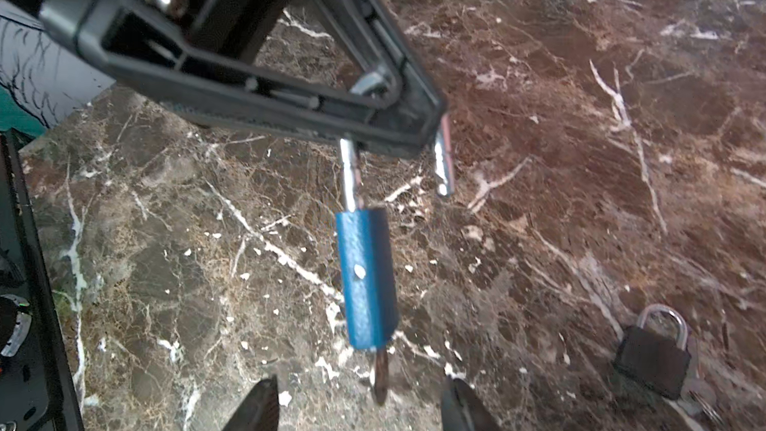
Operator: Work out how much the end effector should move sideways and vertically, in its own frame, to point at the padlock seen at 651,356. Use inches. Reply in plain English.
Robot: In the end effector's frame, pointing the fingers straight at the padlock seen at 651,356 calls for a shift of 7.2 in right and 3.4 in down.
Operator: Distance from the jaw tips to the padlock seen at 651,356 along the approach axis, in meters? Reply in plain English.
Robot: Ignoring sideways offset, the padlock seen at 651,356 is ahead of the fingertips along the gripper's axis by 0.084 m.
